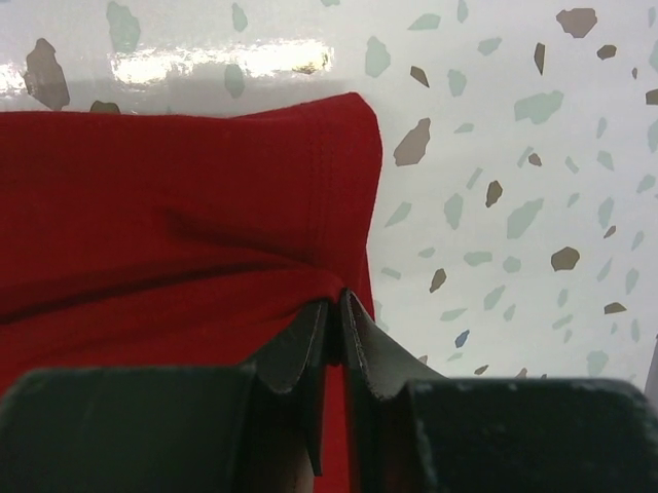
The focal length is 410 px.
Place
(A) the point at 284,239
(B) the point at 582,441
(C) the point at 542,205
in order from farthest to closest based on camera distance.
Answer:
1. (C) the point at 542,205
2. (A) the point at 284,239
3. (B) the point at 582,441

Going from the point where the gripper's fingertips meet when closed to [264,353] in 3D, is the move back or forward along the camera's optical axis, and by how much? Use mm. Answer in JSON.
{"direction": "back", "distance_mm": 62}

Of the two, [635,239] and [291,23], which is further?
[635,239]

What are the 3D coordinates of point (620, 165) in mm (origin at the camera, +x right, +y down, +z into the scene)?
(146, -45, 206)

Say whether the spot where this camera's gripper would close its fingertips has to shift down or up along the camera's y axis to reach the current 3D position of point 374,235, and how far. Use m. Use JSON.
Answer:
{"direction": "up", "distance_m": 0.026}

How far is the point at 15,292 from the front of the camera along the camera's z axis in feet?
0.460

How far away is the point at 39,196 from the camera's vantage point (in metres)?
0.133

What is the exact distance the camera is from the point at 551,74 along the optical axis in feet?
0.583

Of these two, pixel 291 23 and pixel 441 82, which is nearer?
pixel 291 23

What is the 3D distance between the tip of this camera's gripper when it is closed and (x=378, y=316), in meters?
0.054

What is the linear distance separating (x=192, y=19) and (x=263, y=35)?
2.4 centimetres

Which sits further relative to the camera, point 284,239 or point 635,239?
point 635,239

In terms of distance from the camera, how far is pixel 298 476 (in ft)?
0.239

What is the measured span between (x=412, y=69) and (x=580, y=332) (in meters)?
0.186

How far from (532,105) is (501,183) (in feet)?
0.120

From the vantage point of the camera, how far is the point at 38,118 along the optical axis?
12.3cm

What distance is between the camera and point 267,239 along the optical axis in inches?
6.15

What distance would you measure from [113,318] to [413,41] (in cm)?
15.7

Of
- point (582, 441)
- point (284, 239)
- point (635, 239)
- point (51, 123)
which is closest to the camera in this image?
point (582, 441)

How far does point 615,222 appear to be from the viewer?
0.219 metres

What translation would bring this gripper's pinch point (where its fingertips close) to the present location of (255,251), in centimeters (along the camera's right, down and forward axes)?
(-3.1, -1.9, 0.9)

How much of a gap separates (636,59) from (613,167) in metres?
0.051

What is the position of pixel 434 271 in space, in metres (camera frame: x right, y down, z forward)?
(0.047, 0.009, 0.196)

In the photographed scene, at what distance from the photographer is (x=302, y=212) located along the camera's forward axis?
0.153 meters

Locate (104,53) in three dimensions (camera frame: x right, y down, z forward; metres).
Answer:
(-0.076, -0.065, 0.131)

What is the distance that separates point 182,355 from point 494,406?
6.21 inches

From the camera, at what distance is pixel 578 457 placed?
0.097ft
